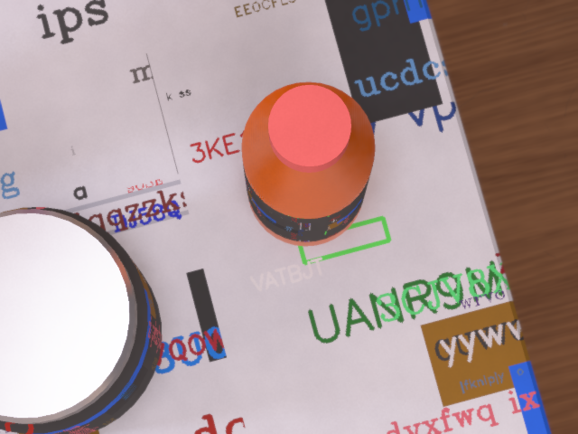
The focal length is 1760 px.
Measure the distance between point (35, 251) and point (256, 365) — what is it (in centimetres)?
13.6

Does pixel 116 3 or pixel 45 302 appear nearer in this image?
pixel 45 302

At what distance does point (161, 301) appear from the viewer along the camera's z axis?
0.77 metres

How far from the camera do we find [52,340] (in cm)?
66.0

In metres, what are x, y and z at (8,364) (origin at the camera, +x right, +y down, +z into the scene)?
(-0.105, 0.055, 0.659)

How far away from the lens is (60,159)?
774 mm

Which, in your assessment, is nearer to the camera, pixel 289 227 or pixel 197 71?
pixel 289 227

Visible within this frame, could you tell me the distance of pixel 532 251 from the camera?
5.159ft

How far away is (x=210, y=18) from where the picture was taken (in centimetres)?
78.4

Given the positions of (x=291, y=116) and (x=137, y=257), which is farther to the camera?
(x=137, y=257)

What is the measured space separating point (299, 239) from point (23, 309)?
0.449ft

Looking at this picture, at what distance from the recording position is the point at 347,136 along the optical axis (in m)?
0.63

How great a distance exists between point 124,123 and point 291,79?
7.7 centimetres

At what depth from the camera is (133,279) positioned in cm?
68.1

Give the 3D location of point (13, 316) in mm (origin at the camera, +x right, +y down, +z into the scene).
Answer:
(-104, 37, 661)

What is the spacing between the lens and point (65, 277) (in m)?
0.66

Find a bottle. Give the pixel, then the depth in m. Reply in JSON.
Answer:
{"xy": [307, 162], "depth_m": 0.632}

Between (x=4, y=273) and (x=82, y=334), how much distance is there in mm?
38
